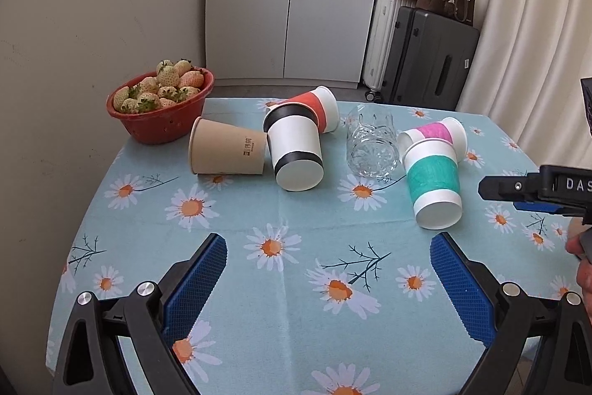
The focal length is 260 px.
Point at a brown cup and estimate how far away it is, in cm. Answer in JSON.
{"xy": [219, 148], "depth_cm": 26.4}
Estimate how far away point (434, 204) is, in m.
0.246
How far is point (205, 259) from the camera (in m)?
0.087
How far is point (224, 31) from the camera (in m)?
1.285
